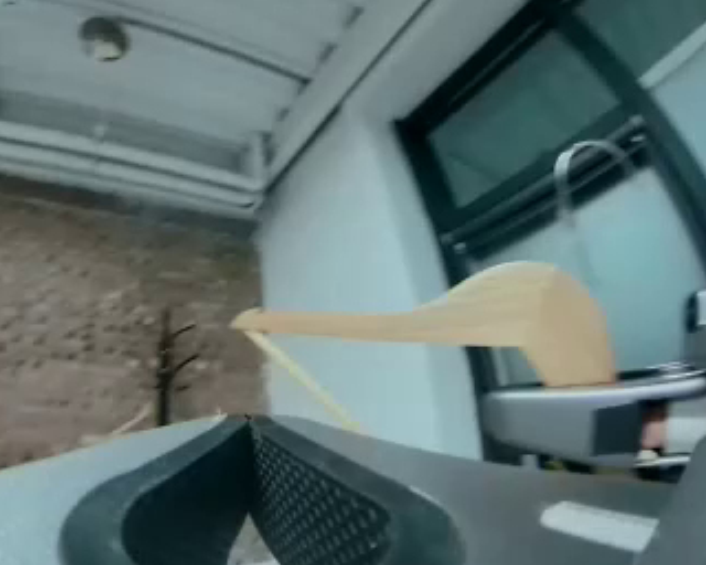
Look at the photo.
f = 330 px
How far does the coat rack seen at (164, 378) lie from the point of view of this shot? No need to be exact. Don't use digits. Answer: one hundred thirty-one centimetres
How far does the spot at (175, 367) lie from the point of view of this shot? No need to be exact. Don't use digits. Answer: one hundred fifty-three centimetres
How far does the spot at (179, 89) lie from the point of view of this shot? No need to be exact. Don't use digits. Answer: one hundred forty-three centimetres
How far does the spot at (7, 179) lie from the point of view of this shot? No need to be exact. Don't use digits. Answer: one hundred thirteen centimetres
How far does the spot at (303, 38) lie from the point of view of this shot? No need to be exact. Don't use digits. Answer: one hundred thirty-seven centimetres
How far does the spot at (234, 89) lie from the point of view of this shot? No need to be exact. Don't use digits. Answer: one hundred fifty-five centimetres
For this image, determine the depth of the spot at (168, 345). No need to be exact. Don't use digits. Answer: one hundred thirty-eight centimetres
